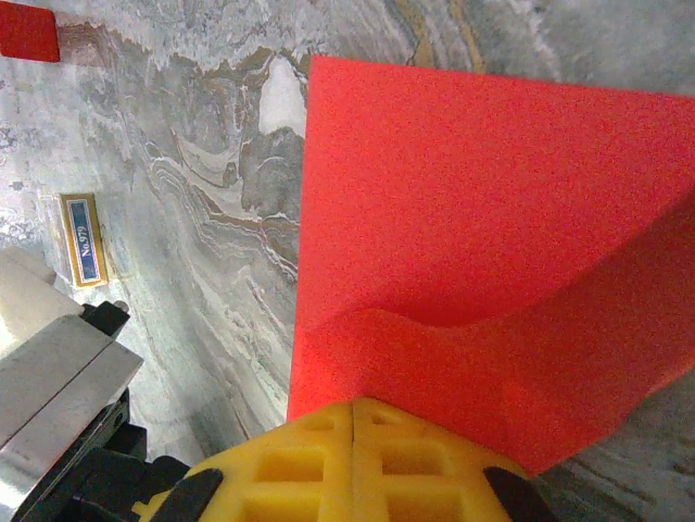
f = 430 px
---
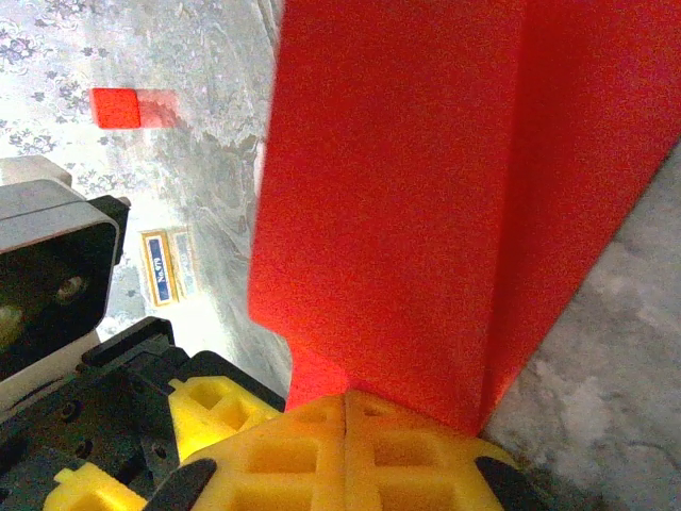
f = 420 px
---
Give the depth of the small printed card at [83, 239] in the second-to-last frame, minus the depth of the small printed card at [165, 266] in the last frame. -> -2.2 inches.
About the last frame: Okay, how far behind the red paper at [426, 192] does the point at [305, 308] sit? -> About 1.3 inches.
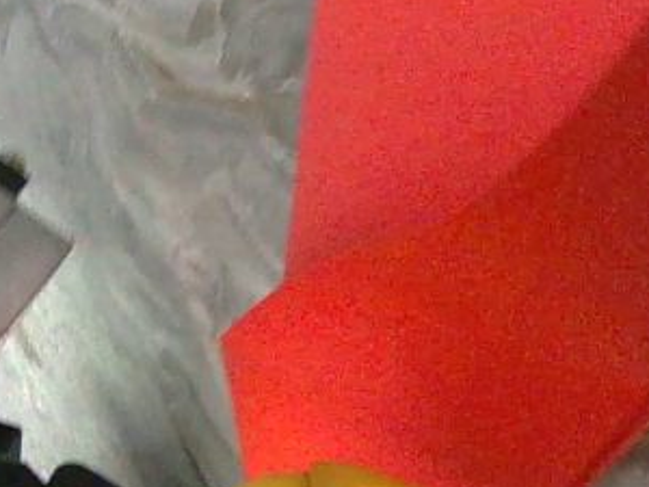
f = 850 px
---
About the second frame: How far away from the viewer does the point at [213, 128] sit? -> About 6.6 inches.
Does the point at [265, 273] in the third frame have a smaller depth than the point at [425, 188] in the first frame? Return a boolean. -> False
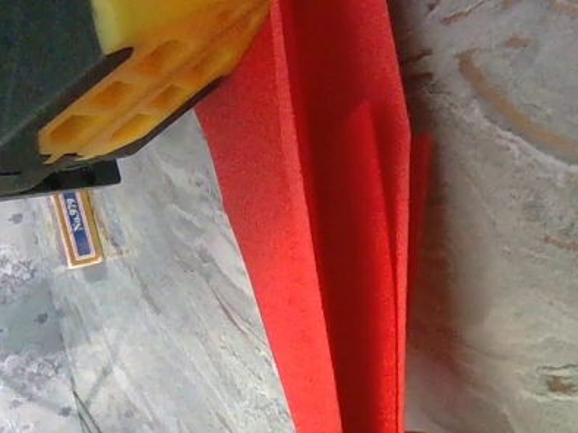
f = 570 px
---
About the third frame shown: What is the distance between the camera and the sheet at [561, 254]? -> About 3.8 inches.
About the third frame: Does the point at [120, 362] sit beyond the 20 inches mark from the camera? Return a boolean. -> False
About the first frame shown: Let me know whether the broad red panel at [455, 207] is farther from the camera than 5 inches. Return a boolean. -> False
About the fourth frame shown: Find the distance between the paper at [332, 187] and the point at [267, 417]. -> About 4.2 inches.
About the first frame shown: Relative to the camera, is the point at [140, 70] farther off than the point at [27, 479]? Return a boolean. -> True
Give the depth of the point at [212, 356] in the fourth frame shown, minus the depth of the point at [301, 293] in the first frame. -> 4.4 inches.
